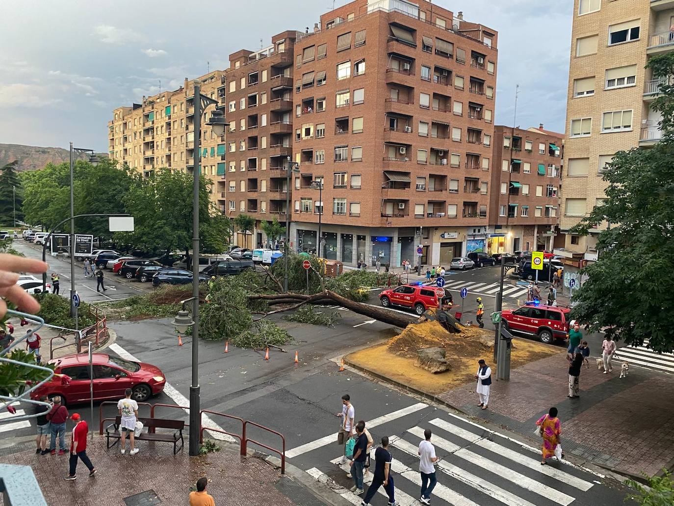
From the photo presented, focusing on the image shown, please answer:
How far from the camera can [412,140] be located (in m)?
48.5

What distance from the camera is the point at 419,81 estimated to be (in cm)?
4847

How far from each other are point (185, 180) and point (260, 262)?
401 inches

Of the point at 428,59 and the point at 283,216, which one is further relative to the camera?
the point at 283,216

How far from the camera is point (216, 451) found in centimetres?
1144

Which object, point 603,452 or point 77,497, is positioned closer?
point 77,497

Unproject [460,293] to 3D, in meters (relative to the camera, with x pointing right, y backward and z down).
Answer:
(7.41, -28.52, 2.41)

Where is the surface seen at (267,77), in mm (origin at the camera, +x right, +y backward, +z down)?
(-8724, -59875, -22071)

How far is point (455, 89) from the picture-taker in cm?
5225

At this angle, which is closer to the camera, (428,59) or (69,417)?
(69,417)

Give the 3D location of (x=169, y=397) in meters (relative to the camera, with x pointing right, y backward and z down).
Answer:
(-5.22, -14.88, 4.51)

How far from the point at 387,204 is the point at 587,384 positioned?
32.9m

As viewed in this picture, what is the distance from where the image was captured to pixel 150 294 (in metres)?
28.7

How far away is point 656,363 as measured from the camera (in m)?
19.5

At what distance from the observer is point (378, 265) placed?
4759 cm

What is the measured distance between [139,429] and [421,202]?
4234cm

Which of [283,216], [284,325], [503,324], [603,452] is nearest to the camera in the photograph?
[603,452]

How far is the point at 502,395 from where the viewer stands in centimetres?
1509

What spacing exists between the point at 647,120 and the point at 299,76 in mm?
36908

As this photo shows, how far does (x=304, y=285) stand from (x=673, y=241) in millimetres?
21165

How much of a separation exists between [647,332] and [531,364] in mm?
7001

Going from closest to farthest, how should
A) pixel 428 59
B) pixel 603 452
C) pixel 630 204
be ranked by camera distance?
pixel 603 452 → pixel 630 204 → pixel 428 59

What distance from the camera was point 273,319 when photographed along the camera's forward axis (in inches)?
1015
